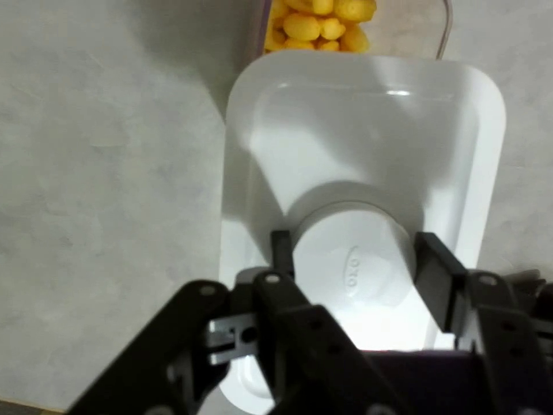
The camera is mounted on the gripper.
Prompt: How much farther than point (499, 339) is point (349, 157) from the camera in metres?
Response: 0.066m

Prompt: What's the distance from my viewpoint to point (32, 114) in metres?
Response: 0.365m

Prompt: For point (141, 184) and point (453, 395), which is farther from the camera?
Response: point (141, 184)

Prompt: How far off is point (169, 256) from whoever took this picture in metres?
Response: 0.441m

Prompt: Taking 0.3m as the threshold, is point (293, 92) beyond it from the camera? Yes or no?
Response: no

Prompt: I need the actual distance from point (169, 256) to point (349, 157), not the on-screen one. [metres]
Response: 0.323m

